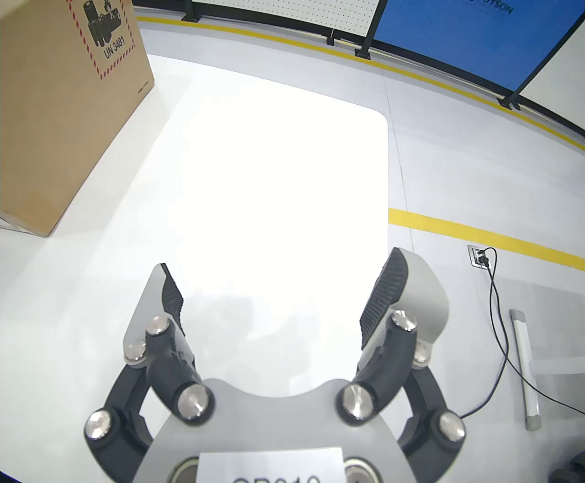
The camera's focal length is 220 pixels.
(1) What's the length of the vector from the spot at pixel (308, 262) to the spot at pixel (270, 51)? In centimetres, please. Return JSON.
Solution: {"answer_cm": 205.1}
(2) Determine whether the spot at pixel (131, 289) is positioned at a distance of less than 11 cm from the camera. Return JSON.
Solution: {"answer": false}
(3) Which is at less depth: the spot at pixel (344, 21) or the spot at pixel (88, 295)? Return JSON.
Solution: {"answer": "spot at pixel (88, 295)"}
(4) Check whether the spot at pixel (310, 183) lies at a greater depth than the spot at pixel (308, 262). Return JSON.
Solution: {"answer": true}
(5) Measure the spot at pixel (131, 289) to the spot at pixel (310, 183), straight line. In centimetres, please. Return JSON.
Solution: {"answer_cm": 24.9}
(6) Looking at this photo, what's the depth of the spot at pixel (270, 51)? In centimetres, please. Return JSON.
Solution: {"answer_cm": 160.9}
